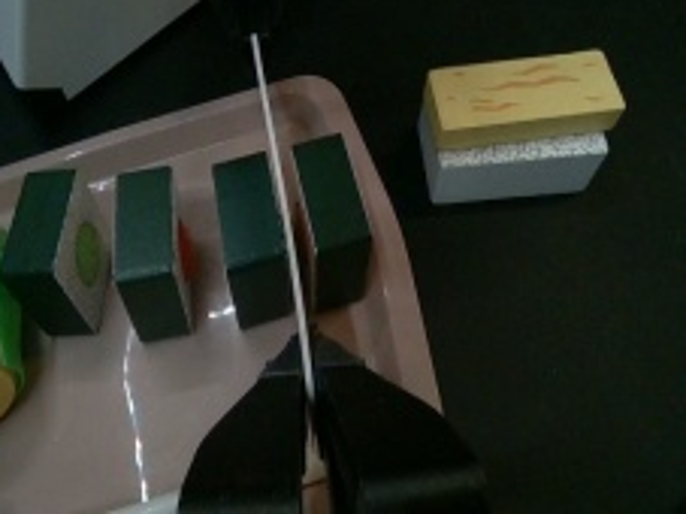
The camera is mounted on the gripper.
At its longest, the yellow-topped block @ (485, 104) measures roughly 8 cm.
